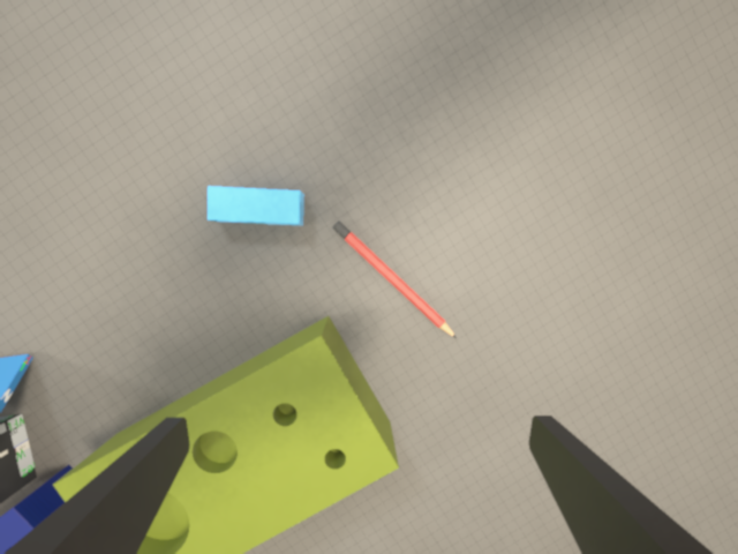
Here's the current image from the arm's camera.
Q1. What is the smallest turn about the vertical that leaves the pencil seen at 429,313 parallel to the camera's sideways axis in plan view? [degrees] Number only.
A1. 43

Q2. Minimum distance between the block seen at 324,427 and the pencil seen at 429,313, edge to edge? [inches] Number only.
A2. 2.0

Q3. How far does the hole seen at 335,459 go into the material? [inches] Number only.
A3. 0.7

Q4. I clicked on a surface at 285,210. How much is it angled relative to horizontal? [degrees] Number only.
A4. 0

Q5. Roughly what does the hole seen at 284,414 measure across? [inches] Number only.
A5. 0.6

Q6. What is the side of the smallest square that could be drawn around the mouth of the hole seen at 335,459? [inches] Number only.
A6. 0.5

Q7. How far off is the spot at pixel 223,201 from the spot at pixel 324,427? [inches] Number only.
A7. 6.5

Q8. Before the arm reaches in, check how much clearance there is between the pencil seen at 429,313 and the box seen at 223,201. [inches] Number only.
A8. 0.9

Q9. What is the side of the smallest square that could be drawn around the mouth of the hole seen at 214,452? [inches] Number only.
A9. 1.1

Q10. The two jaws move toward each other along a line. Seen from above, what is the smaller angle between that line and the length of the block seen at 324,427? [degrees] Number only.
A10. 29

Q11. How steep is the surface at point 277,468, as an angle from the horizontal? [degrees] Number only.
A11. 0

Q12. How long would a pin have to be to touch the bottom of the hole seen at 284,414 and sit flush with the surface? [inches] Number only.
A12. 0.6

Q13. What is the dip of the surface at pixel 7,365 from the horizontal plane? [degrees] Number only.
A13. 49

